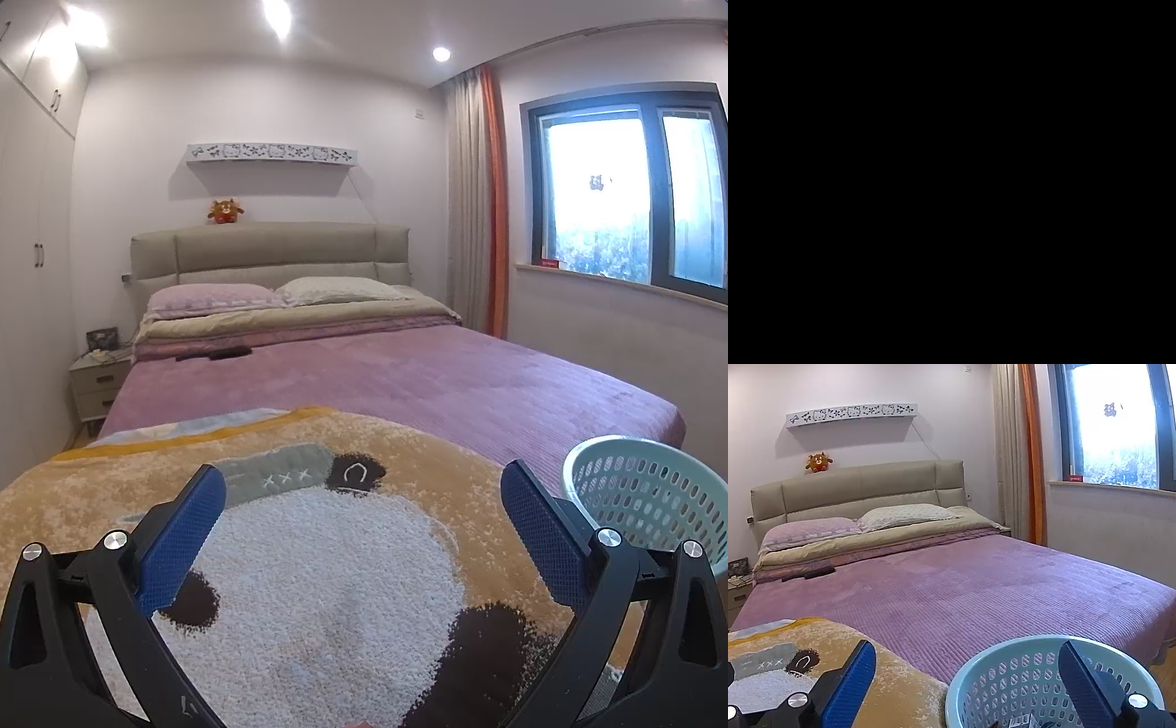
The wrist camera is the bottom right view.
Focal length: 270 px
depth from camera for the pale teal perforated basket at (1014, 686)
38.0 cm.
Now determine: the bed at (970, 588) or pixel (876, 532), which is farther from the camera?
The more distant is pixel (876, 532).
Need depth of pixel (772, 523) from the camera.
Estimated at 182.0 cm.
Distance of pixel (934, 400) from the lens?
Somewhere near 242.1 cm.
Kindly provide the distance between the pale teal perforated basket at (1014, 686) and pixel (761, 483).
roughly 242.3 cm
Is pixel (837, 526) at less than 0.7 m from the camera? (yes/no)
No
